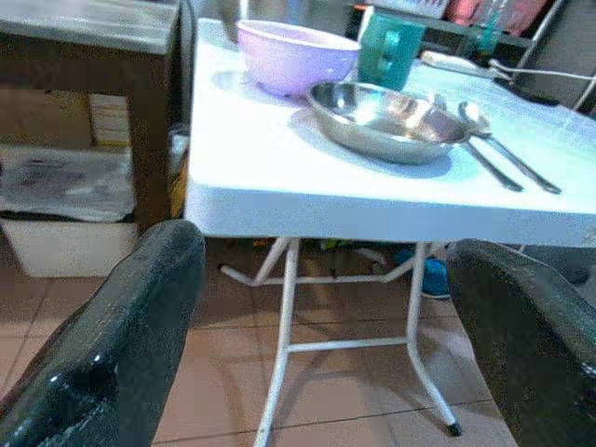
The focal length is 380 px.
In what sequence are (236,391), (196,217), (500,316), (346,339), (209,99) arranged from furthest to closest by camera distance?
(346,339) → (236,391) → (209,99) → (196,217) → (500,316)

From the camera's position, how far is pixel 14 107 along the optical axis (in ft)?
3.144

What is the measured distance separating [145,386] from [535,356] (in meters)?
0.069

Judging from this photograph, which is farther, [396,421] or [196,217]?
[396,421]

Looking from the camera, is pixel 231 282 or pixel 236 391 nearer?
pixel 236 391

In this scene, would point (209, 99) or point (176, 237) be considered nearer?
point (176, 237)

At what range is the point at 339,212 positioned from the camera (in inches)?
11.10

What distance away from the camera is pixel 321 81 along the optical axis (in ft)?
1.332

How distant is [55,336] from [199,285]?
0.041 m

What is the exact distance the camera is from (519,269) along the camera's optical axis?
7.7 centimetres

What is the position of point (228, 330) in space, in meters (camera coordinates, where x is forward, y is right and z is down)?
(1.004, -0.193, 0.287)

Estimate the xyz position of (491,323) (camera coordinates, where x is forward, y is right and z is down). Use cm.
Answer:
(8.0, 4.0, 2.2)

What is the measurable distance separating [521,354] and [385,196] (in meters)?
0.220

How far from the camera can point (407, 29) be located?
44.6 cm

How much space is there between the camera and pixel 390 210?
0.957 ft

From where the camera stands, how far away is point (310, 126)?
0.375m

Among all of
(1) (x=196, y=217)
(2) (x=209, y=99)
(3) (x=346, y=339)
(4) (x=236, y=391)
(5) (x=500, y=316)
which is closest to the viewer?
(5) (x=500, y=316)

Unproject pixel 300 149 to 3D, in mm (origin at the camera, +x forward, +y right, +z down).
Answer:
(328, -1, -63)

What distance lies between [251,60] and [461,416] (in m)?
0.955

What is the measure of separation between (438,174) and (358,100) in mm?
134

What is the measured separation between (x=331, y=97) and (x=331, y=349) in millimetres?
777

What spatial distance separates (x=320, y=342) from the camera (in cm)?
103.4

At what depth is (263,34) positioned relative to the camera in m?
0.381
